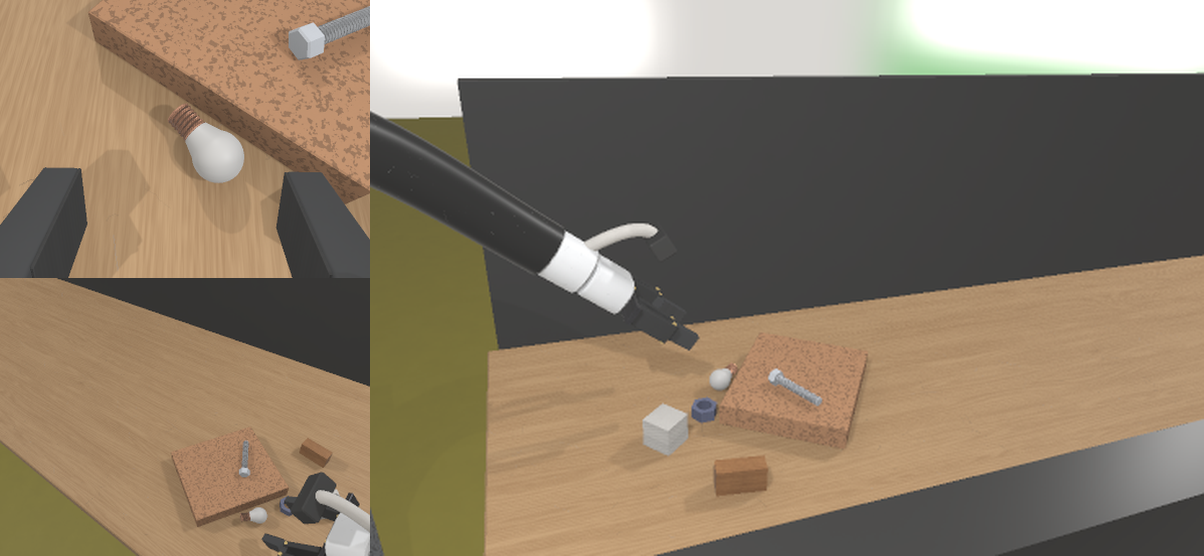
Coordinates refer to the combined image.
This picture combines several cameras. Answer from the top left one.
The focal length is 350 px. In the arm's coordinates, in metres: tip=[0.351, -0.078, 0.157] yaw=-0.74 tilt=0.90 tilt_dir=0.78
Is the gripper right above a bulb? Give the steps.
Bulb: pixel (208, 146)
Where the gripper would land, going straight down: (171, 235)
Error right in the picture ≈ 0.015 m
Error up in the picture ≈ 0.034 m
Picture right, in the arm's axes = (cos(yaw), sin(yaw)) = (cos(-0.74), sin(-0.74)) = (0.738, -0.674)
Picture up, in the arm's axes = (-sin(yaw), cos(yaw)) = (0.674, 0.738)
Move = error right × picture right + error up × picture up = 0.015 × (0.738, -0.674) + 0.034 × (0.674, 0.738) = (0.034, 0.015) m
New position = tip + move = (0.351, -0.078) + (0.034, 0.015) = (0.385, -0.063) m
Length of the move = √(0.034² + 0.015²) = 0.037 m
Lined up (within 0.02 m)? 0.037 ≥ 0.02, so no
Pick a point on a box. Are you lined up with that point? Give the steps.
Box: pixel (242, 57)
Where the gripper would land, going straight down: (171, 235)
Error right in the picture ≈ 0.033 m
Error up in the picture ≈ 0.081 m
Picture right, in the arm's axes = (cos(yaw), sin(yaw)) = (cos(-0.74), sin(-0.74)) = (0.738, -0.674)
Picture up, in the arm's axes = (-sin(yaw), cos(yaw)) = (0.674, 0.738)
Move = error right × picture right + error up × picture up = 0.033 × (0.738, -0.674) + 0.081 × (0.674, 0.738) = (0.079, 0.038) m
New position = tip + move = (0.351, -0.078) + (0.079, 0.038) = (0.430, -0.040) m
Length of the move = √(0.079² + 0.038²) = 0.088 m
Lined up (within 0.02 m)? 0.088 ≥ 0.02, so no
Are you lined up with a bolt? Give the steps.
Bolt: pixel (316, 37)
Where the gripper would land, going straight down: (171, 235)
Error right in the picture ≈ 0.065 m
Error up in the picture ≈ 0.084 m
Picture right, in the arm's axes = (cos(yaw), sin(yaw)) = (cos(-0.74), sin(-0.74)) = (0.738, -0.674)
Picture up, in the arm's axes = (-sin(yaw), cos(yaw)) = (0.674, 0.738)
Move = error right × picture right + error up × picture up = 0.065 × (0.738, -0.674) + 0.084 × (0.674, 0.738) = (0.105, 0.018) m
New position = tip + move = (0.351, -0.078) + (0.105, 0.018) = (0.456, -0.060) m
Length of the move = √(0.105² + 0.018²) = 0.107 m
Lined up (within 0.02 m)? 0.107 ≥ 0.02, so no
